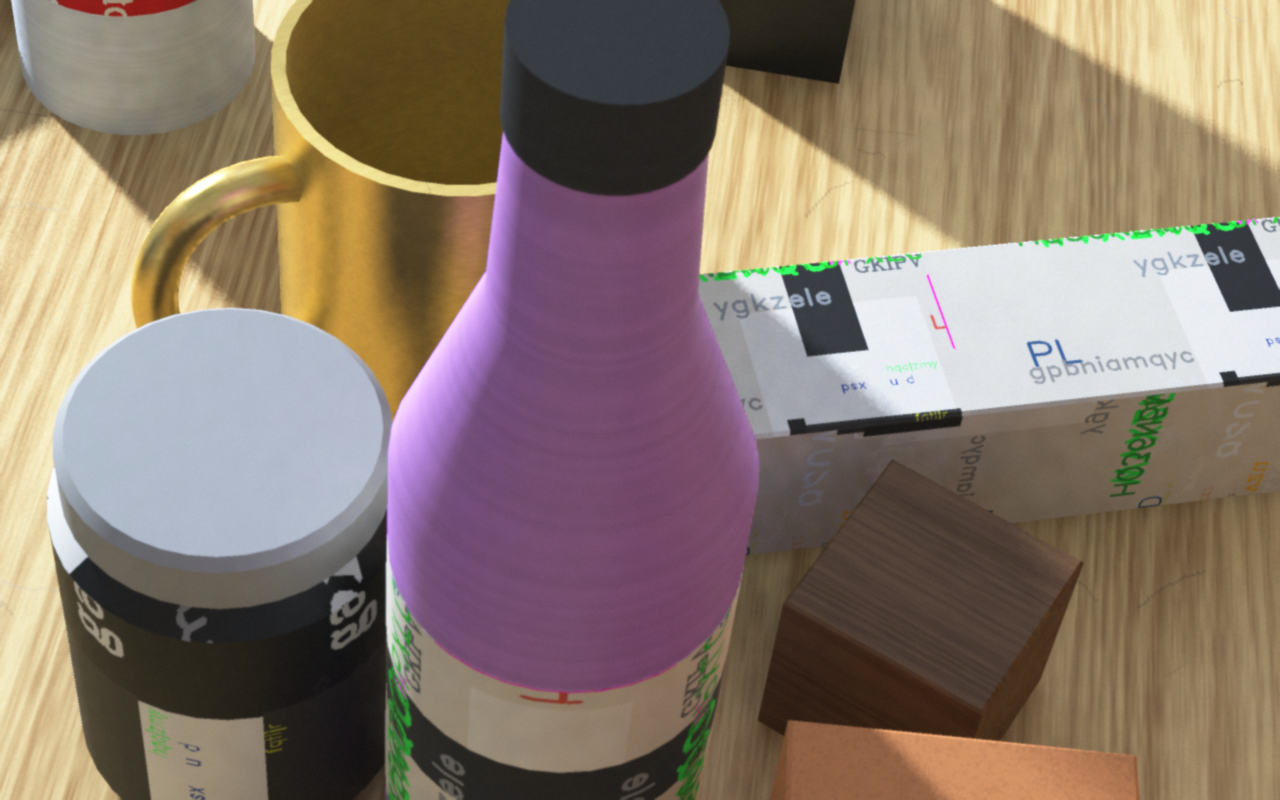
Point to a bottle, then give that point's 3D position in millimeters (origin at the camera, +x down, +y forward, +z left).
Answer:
(575, 440), at (6, 373, 10)

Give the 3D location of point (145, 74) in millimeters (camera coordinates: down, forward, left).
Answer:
(-80, 622, 122)

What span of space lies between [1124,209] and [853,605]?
187mm

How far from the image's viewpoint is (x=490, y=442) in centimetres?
37.8

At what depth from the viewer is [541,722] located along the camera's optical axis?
414 millimetres

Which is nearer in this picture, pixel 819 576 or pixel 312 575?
pixel 312 575

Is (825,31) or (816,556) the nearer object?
(816,556)

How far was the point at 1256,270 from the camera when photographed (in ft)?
1.894

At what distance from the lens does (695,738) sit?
44.2cm

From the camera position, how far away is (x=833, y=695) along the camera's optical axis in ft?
1.700

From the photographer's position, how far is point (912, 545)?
518 millimetres

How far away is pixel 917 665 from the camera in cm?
49.9

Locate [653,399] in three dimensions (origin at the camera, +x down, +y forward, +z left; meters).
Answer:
(0.000, 0.373, -0.002)

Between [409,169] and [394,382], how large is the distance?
71 millimetres

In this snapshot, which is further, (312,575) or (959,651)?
(959,651)

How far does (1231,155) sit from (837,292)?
157 millimetres

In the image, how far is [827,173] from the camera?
0.648 metres

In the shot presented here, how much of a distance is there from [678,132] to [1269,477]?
11.59 inches
